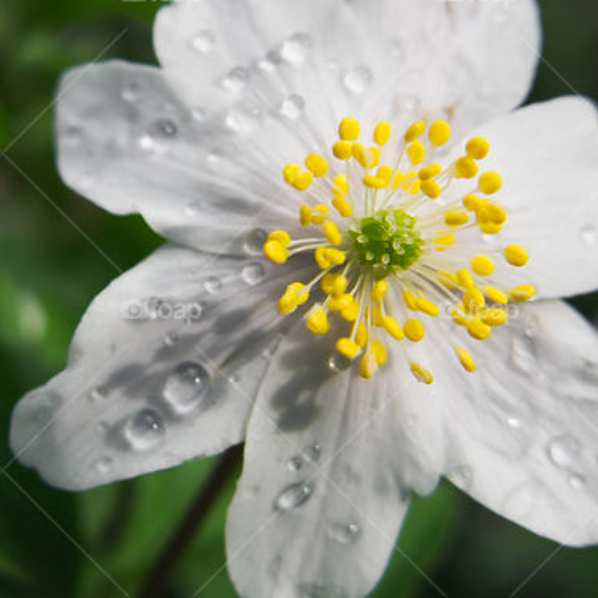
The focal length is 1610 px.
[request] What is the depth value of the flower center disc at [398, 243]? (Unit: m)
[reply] Approximately 0.084 meters.
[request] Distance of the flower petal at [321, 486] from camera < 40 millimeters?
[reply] No.
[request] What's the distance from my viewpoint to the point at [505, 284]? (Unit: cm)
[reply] Approximately 8.5 centimeters.
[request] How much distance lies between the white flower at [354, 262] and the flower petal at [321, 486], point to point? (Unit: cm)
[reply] Approximately 1.2 centimeters.
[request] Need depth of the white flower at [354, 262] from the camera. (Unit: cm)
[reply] Approximately 8.5 centimeters.
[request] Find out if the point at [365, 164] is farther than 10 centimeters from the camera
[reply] No.
